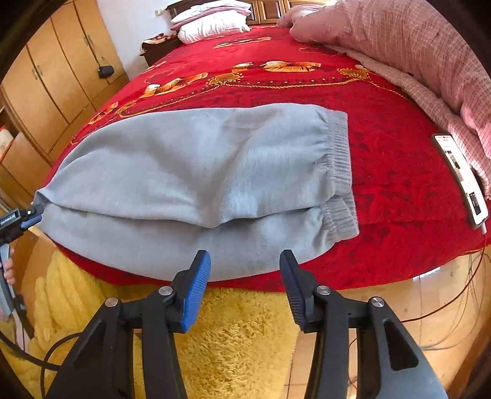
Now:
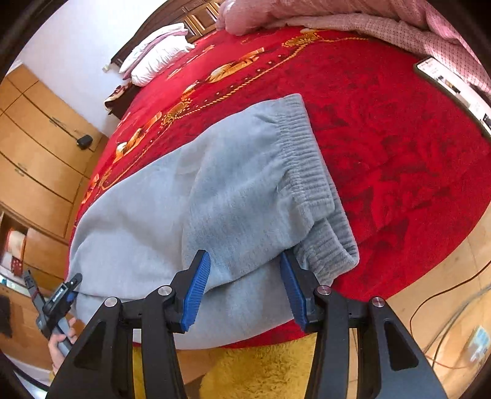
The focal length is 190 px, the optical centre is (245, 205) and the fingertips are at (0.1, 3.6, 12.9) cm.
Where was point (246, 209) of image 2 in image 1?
[289, 166]
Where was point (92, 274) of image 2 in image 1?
[86, 187]
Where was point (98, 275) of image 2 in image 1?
[94, 189]
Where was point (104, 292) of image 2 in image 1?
[96, 205]
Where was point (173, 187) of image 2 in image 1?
[221, 134]
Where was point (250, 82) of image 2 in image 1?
[303, 86]
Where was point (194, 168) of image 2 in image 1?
[250, 126]
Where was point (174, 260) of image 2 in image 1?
[202, 192]
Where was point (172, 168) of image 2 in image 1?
[222, 120]
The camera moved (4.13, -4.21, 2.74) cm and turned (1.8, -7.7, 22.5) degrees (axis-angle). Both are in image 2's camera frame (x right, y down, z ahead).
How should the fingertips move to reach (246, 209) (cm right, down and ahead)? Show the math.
Match in image 1: (289, 166)
Lens distortion: small
Without the rotation = (289, 166) rotated by (-1.8, 7.7, -22.5) degrees = (298, 152)
Disparity in y = 152 - 209 = -57 px
Pixels from centre = 152 - 205 = -53 px
Depth = (focal length * move down - pixels from centre * move ahead) / disparity = (190 * (-4.21) - (-53) * 2.74) / (-57) = (-799.9 - (-145.22)) / (-57) = -654.68 / (-57) = 11.5 cm
Right of the camera = (x - centre x) * depth / focal length = (246 - 245) * 11.5 / 190 = 0.1 cm
Down from the camera = (y - centre y) * depth / focal length = (209 - 205) * 11.5 / 190 = 0.2 cm
Offset = (right, down, depth) - fingertips = (0.1, 0.2, 11.5) - (0.1, 3.6, 12.9) = (0.0, -3.4, -1.4) cm
If I closed now, would that point be between the fingertips? no
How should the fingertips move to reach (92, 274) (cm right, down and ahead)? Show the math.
Match in image 1: (86, 187)
Lens distortion: too large to triangulate
Depth ~ 21.3 cm
Right of the camera ~ -24.5 cm
Down from the camera ~ 10.9 cm
Offset = (right, down, depth) - fingertips = (-24.5, 10.9, 21.3) - (0.1, 3.6, 12.9) = (-24.6, 7.3, 8.4) cm
If I closed now, would that point be between the fingertips? no
